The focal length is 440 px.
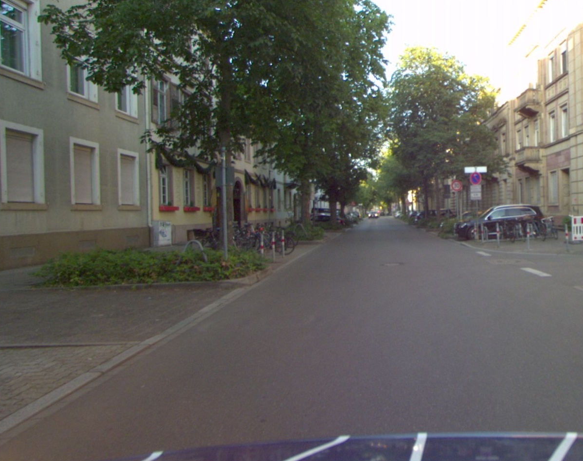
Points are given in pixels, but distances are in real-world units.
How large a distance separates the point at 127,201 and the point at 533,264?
1531 cm

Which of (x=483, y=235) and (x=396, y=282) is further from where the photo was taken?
(x=483, y=235)

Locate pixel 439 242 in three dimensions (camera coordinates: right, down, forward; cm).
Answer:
(759, 65, 2146)

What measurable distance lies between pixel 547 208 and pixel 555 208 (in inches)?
42.8

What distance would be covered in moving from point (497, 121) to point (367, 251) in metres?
23.8

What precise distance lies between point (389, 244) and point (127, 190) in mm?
11101

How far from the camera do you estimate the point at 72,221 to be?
16.4 meters

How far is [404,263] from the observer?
13.2 m

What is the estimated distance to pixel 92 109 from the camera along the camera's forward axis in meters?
17.3

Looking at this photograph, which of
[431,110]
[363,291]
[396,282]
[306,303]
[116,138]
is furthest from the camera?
[431,110]

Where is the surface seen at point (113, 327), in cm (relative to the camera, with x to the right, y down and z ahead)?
(-247, 144, 785)

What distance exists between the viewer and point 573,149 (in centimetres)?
1949

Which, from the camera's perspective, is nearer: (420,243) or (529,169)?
(420,243)

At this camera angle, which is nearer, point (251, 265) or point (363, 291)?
point (363, 291)

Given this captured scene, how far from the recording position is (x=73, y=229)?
1635 centimetres

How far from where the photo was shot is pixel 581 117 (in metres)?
18.4

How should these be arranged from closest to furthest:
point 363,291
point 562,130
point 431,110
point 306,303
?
1. point 306,303
2. point 363,291
3. point 562,130
4. point 431,110

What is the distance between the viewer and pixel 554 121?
22795mm

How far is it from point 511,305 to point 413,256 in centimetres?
842

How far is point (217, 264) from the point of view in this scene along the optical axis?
10.5 meters

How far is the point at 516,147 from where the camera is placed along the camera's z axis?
2906cm

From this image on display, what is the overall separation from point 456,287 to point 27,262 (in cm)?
1169

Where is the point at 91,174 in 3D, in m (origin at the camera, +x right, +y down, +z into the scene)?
(-6.22, -1.92, 17.43)
